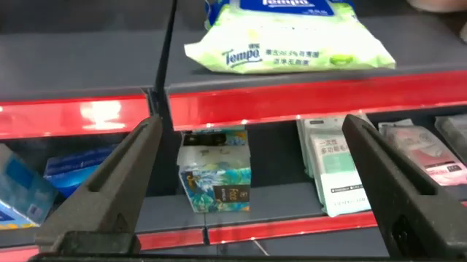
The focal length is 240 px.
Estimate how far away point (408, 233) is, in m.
0.075
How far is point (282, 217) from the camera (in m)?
0.582
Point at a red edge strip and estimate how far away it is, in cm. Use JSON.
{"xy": [222, 235], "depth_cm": 57.6}
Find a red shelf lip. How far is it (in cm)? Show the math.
Pixel: (244, 105)
Edge pixels: (317, 82), (320, 116)
Size in pixels = √((320 - 317)² + (116 - 82)²) = 34 px
Actual size ≈ 3.8 cm
Depth = focal length · actual size / size in pixels = 240 · 3.8 / 34 = 26.8 cm
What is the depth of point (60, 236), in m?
0.061
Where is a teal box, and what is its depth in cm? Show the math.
Pixel: (214, 173)
Edge pixels: (179, 174), (250, 170)
Size in pixels = √((250 - 179)² + (174 - 170)²) = 71 px
Actual size ≈ 13.3 cm
Depth = focal length · actual size / size in pixels = 240 · 13.3 / 71 = 45.0 cm
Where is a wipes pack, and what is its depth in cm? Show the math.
Pixel: (270, 36)
Edge pixels: (204, 36), (373, 36)
Size in pixels = 373 - 204 = 169 px
Actual size ≈ 16.5 cm
Depth = focal length · actual size / size in pixels = 240 · 16.5 / 169 = 23.4 cm
